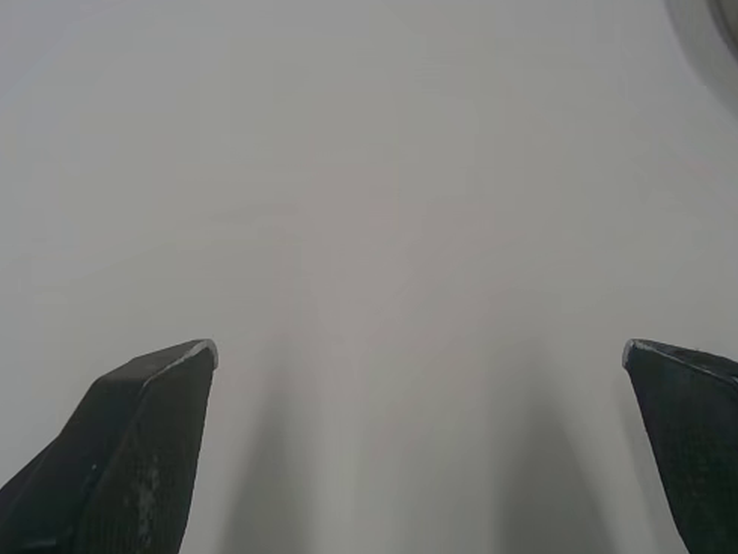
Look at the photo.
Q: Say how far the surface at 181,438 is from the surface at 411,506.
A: The distance from the surface at 181,438 to the surface at 411,506 is 5.5 centimeters.
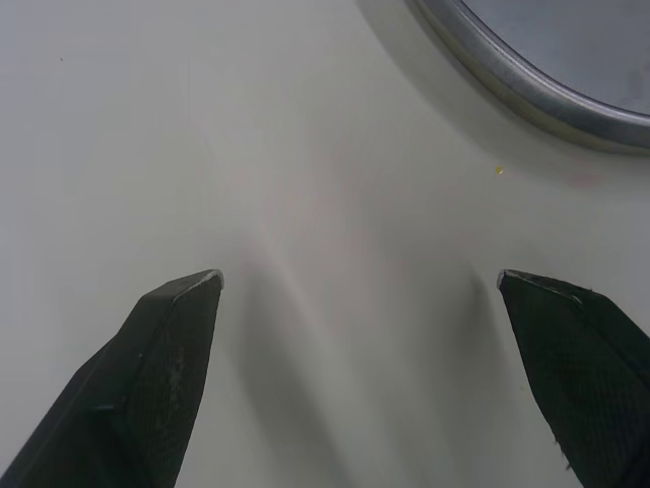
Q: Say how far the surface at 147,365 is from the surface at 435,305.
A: The distance from the surface at 147,365 to the surface at 435,305 is 7.5 centimeters.
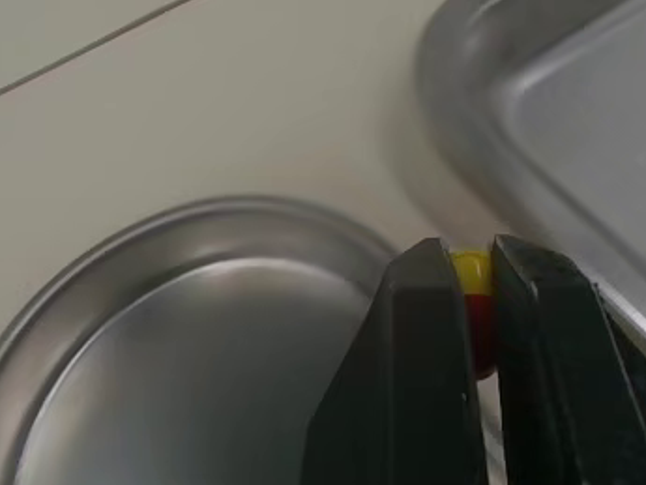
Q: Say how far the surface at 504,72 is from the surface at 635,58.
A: The distance from the surface at 504,72 to the surface at 635,58 is 4.8 centimeters.
